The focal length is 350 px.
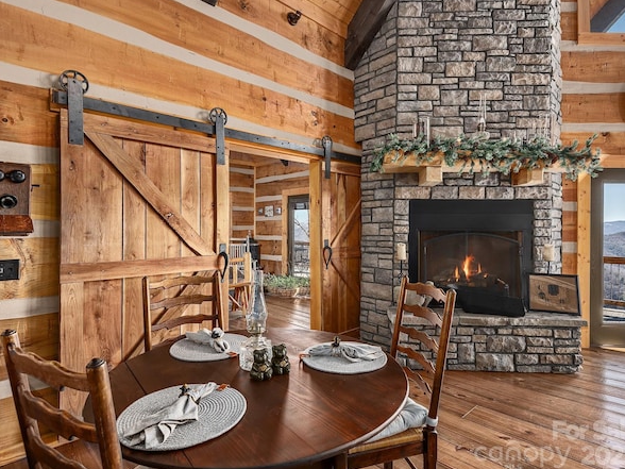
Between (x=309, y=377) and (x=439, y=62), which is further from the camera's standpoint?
(x=439, y=62)

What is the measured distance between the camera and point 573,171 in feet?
9.68

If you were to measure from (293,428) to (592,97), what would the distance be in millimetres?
4759

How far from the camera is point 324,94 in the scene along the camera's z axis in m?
3.78

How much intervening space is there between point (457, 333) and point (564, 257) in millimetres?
1839

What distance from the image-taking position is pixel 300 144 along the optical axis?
3569 mm

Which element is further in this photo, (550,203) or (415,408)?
(550,203)

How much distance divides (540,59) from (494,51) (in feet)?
1.42

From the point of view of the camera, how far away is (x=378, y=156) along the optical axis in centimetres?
327

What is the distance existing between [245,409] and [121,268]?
5.69 ft

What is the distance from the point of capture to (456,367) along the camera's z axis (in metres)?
3.18

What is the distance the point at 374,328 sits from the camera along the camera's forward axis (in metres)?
3.82

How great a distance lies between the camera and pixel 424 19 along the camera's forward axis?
3.46 m

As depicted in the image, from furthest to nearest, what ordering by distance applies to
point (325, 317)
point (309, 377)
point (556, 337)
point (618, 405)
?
point (325, 317), point (556, 337), point (618, 405), point (309, 377)

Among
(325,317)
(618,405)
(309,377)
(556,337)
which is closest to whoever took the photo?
(309,377)

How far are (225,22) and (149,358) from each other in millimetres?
2727

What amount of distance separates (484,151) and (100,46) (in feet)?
9.76

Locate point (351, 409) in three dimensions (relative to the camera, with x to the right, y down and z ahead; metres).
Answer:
(0.12, 0.54, 1.09)

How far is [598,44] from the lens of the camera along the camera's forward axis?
378 centimetres

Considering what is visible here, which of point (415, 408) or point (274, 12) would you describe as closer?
point (415, 408)

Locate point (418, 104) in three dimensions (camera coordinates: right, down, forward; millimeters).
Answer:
(1069, -1310, 3481)

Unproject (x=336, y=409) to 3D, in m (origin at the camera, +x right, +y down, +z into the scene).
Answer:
(0.07, 0.54, 1.09)

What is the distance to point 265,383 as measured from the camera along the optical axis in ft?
4.18
